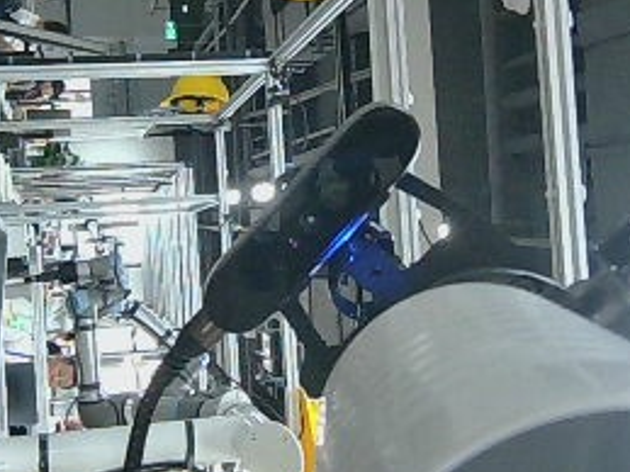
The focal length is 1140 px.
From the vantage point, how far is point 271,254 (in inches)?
13.90

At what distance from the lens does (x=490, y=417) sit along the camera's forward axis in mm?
189

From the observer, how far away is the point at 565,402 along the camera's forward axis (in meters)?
0.19

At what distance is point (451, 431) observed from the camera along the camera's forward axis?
191 mm

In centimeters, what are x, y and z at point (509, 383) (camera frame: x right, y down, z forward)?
(3.4, 2.6, 20.0)

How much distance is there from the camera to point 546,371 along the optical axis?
0.20m

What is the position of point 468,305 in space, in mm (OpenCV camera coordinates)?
(34, 15, 251)

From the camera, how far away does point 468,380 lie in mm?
208

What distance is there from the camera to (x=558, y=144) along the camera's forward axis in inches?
55.20

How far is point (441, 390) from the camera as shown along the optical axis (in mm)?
210

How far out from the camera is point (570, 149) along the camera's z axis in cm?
140.2
